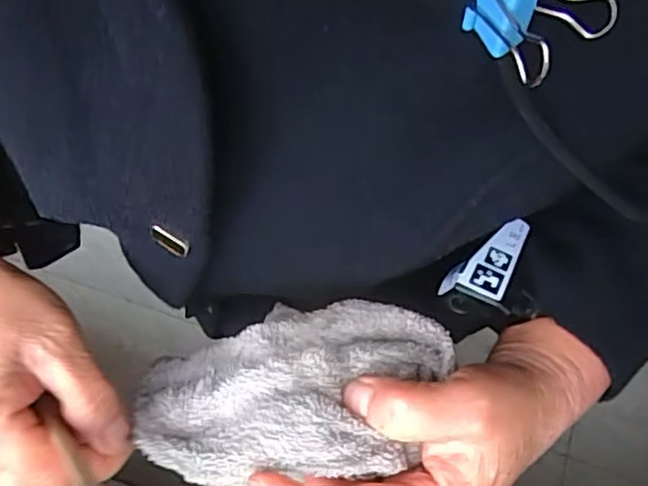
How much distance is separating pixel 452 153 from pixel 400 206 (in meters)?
0.030

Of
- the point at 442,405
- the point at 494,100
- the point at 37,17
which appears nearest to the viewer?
the point at 494,100

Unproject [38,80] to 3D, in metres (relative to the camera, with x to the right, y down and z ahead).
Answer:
(-0.108, -0.061, 0.239)

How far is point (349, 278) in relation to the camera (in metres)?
0.288

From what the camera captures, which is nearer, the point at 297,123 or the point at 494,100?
the point at 494,100

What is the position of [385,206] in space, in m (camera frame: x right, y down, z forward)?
(0.024, -0.014, 0.246)

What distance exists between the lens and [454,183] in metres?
0.236

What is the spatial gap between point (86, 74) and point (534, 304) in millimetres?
231

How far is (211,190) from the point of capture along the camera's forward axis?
230 mm

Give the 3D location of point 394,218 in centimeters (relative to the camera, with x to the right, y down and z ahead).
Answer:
(2.7, -1.0, 24.9)

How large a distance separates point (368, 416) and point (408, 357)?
38 mm

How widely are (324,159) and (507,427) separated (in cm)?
12.7

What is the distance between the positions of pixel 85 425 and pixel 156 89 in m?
0.149

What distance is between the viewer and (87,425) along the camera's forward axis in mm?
273

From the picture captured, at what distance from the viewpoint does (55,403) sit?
27.4 centimetres

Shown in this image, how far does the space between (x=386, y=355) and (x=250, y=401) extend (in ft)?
0.201

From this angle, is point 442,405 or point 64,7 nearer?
point 64,7

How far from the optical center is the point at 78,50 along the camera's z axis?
23.2 cm

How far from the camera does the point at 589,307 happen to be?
309 mm

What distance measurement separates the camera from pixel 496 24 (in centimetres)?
16.9

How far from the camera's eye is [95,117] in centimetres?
24.6

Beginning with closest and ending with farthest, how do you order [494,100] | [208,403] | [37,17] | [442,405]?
1. [494,100]
2. [37,17]
3. [442,405]
4. [208,403]

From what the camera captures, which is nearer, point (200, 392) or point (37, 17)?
point (37, 17)
